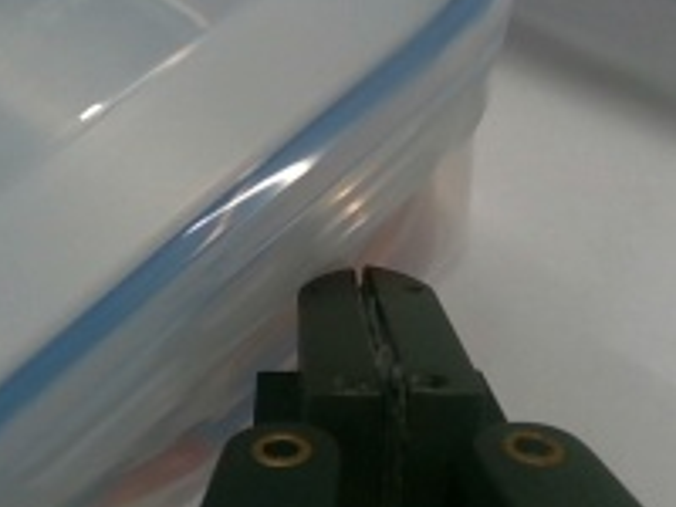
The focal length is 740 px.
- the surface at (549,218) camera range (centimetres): 15.6
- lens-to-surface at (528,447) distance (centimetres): 7.5
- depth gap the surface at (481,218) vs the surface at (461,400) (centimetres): 7.8
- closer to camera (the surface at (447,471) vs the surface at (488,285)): surface at (447,471)
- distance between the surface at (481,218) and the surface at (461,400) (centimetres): 8.3
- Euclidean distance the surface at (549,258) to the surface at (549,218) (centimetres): 1.0
